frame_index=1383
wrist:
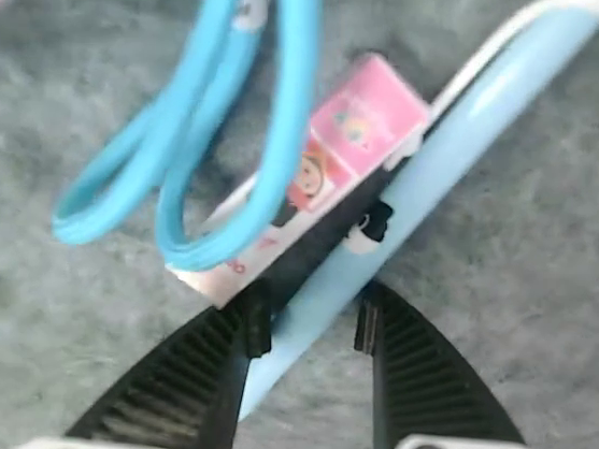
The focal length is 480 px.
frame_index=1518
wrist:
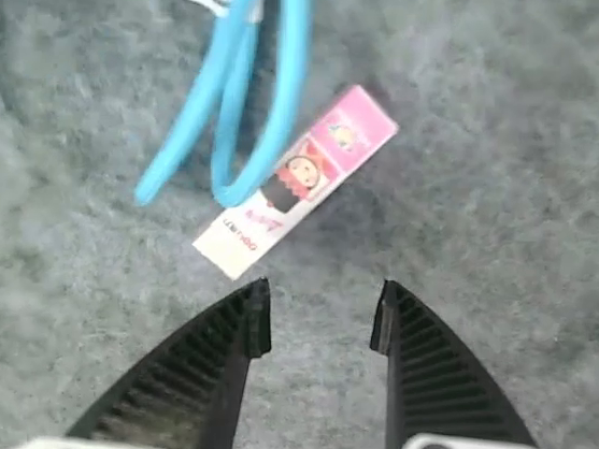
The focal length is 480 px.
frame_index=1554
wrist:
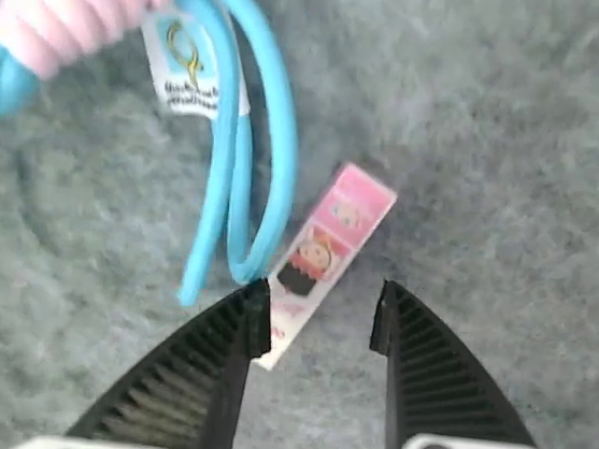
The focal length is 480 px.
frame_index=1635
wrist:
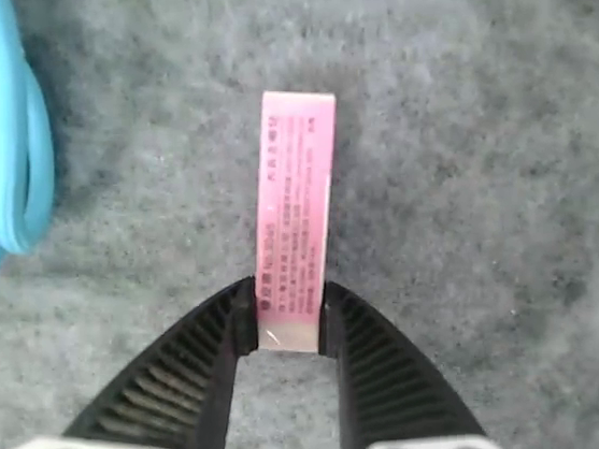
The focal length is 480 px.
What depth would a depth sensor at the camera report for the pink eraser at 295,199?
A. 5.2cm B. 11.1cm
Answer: B
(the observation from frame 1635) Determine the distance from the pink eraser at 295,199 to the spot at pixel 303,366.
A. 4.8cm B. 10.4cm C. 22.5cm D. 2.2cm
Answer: A
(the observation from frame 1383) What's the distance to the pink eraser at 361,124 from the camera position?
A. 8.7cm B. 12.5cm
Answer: A
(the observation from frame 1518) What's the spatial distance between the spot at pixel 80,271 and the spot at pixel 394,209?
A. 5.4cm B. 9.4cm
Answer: B
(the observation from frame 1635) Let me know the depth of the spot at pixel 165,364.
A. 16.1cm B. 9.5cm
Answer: B
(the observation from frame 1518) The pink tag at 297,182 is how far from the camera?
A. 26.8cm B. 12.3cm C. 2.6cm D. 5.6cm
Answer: B
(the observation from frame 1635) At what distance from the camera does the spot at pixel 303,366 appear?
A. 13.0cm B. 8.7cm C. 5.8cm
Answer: A
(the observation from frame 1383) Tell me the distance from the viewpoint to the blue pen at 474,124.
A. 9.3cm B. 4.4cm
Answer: A
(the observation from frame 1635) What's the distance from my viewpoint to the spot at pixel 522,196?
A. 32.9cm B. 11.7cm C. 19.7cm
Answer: B
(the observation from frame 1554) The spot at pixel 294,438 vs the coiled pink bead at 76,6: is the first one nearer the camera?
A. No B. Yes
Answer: A
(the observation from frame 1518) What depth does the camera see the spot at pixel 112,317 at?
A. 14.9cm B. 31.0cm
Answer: A
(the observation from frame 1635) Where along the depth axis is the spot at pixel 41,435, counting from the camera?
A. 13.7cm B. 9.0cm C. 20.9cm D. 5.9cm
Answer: A
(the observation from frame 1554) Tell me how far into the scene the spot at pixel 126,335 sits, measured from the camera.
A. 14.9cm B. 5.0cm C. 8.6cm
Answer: A
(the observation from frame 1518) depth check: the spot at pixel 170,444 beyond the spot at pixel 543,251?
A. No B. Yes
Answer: A
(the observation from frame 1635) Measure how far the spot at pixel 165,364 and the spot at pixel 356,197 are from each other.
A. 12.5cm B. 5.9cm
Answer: B
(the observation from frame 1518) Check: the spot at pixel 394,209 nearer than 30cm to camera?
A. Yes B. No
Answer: A
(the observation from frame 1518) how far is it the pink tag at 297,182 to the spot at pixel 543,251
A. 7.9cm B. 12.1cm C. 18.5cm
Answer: A
